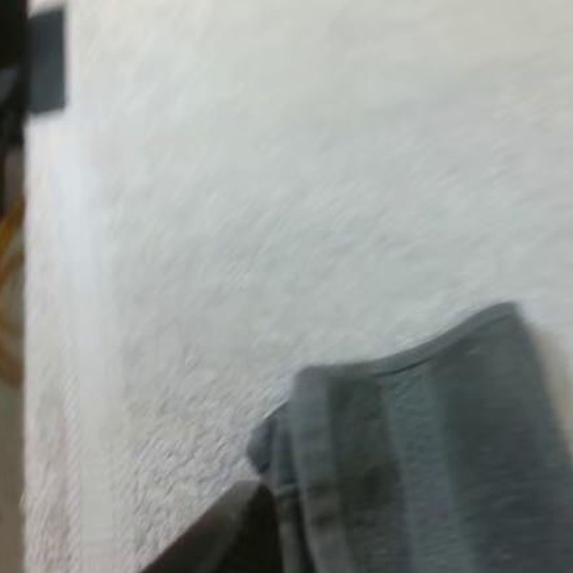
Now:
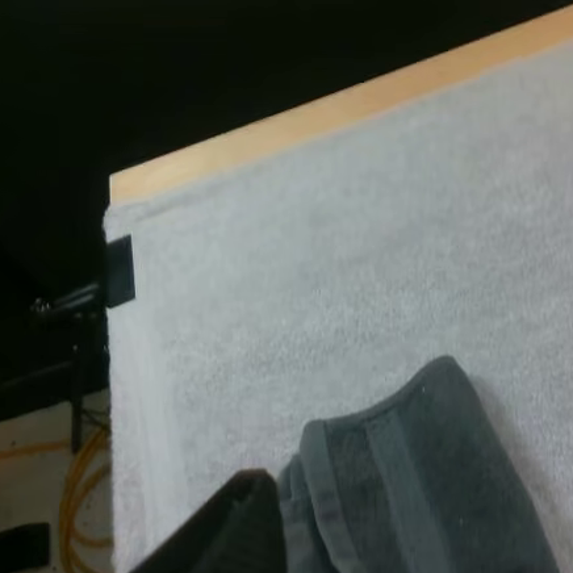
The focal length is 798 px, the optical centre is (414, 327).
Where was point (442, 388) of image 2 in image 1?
[500, 356]
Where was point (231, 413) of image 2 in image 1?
[195, 319]
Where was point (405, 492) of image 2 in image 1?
[431, 495]
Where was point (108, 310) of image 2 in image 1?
[29, 120]
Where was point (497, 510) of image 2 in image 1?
[557, 549]
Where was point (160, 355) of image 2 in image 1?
[99, 210]
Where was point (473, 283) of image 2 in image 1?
[555, 183]
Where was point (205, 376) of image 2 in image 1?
[161, 255]
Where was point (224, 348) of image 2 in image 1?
[189, 218]
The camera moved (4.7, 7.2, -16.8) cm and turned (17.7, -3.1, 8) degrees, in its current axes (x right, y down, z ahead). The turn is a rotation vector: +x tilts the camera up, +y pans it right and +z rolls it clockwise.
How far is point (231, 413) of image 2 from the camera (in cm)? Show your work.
Same point in image 1: (195, 319)
Lens distortion: small
Corrected for the turn = (195, 319) rotated by (-17.7, 3.1, -8) degrees = (250, 600)
Shift in y = 600 - 413 = 187 px
Pixels from centre = 600 - 327 = 273 px
Depth = (focal length * move down - pixels from centre * move ahead) / shift = (798 * 7.2 - 273 * (-16.8)) / 187 = (5745.6 - (-4586.4)) / 187 = 10332 / 187 = 55.3 cm
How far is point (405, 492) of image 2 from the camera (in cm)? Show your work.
Same point in image 1: (431, 495)
Lens distortion: small
Corrected for the turn = (431, 495) rotated by (-17.7, 3.1, -8) degrees = (524, 772)
Shift in y = 772 - 492 = 280 px
Pixels from centre = 772 - 327 = 445 px
Depth = (focal length * move down - pixels from centre * move ahead) / shift = (798 * 7.2 - 445 * (-16.8)) / 280 = (5745.6 - (-7476)) / 280 = 13221.6 / 280 = 47.2 cm
